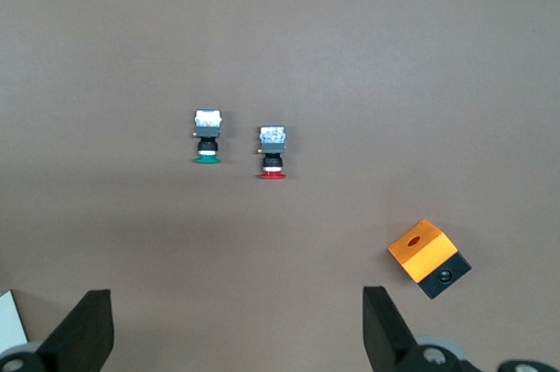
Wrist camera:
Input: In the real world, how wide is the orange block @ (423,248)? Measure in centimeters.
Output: I'd say 7.1 centimeters.
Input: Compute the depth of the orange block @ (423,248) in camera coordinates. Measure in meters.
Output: Looks like 0.570 meters.
